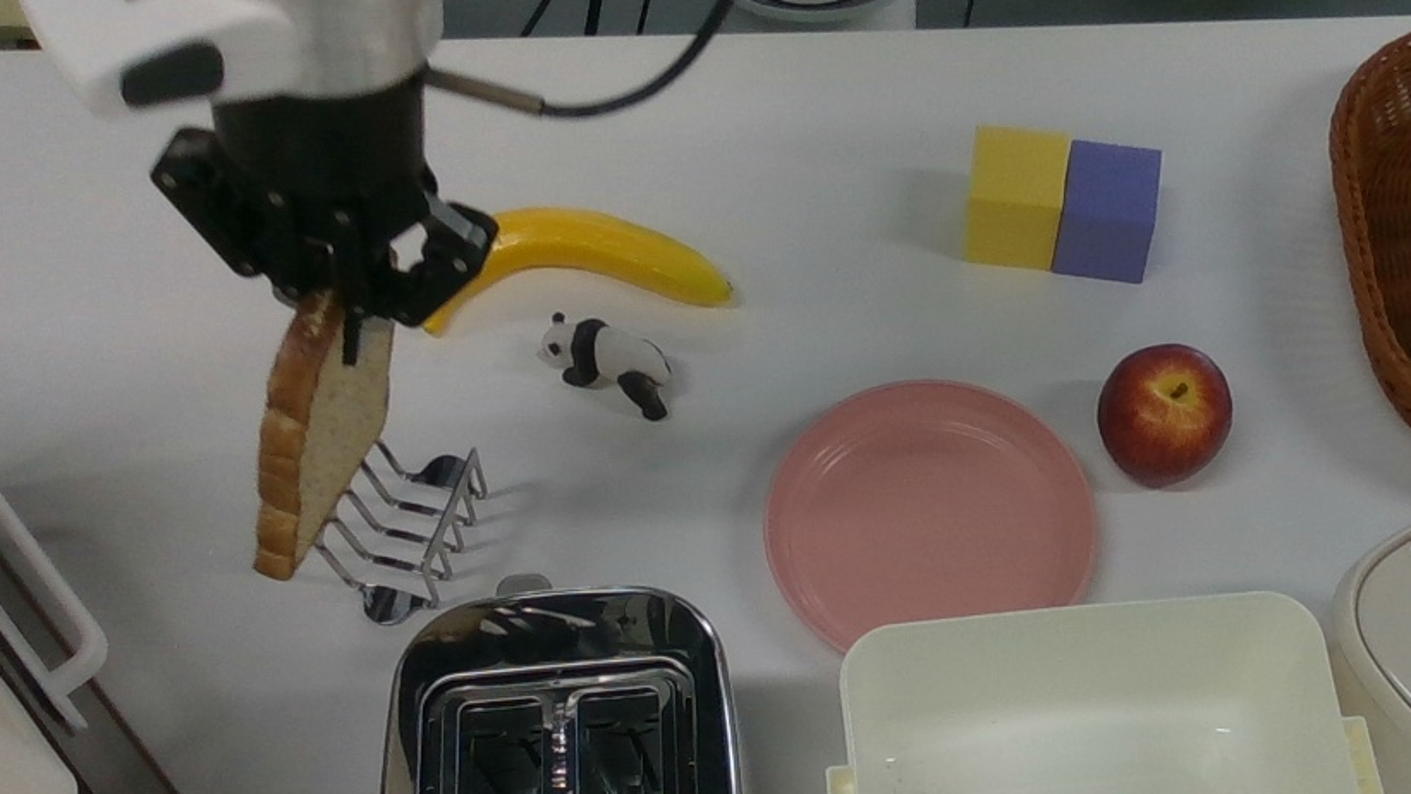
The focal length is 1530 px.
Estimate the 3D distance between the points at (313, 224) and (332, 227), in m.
0.02
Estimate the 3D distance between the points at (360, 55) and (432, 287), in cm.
13.1
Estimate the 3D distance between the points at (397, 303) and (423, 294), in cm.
1.5
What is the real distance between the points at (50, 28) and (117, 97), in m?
0.03
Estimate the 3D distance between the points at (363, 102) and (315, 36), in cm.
4.2
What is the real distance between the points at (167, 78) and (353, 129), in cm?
6.7
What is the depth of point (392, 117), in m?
0.55
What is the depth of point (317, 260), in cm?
65.1
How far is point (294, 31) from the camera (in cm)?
49.0
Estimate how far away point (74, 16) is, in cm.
47.3
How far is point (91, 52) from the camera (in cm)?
47.0
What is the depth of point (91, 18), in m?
0.47
